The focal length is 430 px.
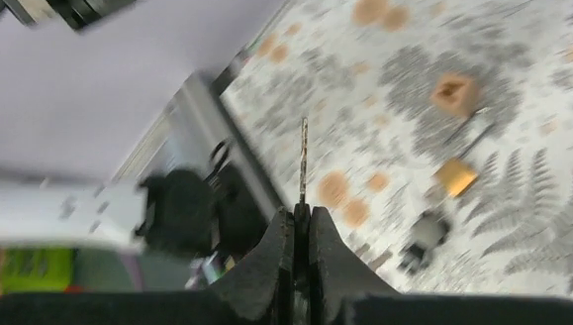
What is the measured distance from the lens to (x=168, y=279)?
23.93 inches

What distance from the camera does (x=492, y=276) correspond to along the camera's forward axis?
1.119 ft

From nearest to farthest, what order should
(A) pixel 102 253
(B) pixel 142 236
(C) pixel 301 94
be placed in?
(B) pixel 142 236
(C) pixel 301 94
(A) pixel 102 253

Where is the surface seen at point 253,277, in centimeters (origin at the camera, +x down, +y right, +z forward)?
(2.3, -0.7, 8.6)

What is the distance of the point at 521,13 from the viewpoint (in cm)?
38.3

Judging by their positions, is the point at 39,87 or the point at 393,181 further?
the point at 39,87

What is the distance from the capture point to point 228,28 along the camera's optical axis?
0.685 metres

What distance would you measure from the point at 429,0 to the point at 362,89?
0.117 m

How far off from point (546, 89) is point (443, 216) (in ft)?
0.454

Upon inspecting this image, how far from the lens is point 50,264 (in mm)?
760

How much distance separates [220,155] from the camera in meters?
0.598

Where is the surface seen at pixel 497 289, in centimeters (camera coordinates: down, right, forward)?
(10.3, 17.0, 33.7)

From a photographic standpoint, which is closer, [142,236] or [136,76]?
[142,236]

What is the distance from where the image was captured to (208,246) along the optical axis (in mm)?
436

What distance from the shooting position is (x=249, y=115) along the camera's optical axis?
58.9 centimetres

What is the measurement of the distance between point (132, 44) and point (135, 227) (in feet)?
1.115

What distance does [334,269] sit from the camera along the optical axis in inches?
3.54

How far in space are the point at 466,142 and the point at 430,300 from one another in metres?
0.383

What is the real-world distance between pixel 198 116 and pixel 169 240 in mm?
295

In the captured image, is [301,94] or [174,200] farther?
[301,94]

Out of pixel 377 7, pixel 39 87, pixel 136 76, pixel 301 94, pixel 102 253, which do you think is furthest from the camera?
pixel 102 253

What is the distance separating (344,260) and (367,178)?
354 mm

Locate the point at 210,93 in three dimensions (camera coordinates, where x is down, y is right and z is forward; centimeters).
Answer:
(-10.8, -11.9, 67.9)
